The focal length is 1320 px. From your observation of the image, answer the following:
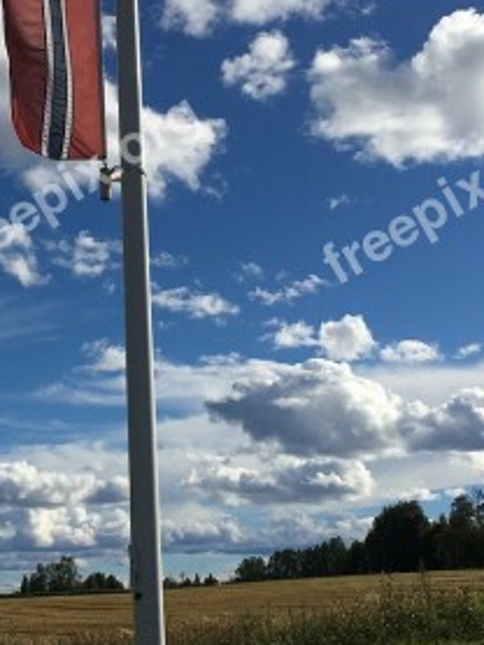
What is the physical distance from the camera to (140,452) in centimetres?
848

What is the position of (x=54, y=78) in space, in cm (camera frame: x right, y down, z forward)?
(-125, -163, 867)

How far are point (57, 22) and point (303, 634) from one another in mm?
22597

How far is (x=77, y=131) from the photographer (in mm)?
8742

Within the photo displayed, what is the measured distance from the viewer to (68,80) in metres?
8.69

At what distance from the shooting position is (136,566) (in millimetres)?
8512

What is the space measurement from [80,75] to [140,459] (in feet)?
8.48

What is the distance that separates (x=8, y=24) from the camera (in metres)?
8.74

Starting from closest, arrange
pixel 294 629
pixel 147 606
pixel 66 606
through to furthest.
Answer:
pixel 147 606 → pixel 294 629 → pixel 66 606

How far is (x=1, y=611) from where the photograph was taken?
220 ft

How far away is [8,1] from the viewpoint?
343 inches

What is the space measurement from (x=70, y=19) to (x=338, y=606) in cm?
2433

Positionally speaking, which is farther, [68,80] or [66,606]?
[66,606]

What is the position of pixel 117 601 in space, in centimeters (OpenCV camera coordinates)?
(-672, 1500, 7115)

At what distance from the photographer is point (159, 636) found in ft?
27.7

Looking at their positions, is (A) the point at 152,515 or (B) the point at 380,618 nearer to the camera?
(A) the point at 152,515

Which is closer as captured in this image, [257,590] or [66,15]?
[66,15]

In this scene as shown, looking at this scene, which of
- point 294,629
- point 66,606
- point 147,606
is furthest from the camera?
point 66,606

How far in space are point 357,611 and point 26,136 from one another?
2343cm

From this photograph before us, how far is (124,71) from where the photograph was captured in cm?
912

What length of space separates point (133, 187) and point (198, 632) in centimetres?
2169

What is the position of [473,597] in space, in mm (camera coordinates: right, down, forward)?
(5697, 6787, 33545)

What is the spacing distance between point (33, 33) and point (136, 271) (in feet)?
5.68
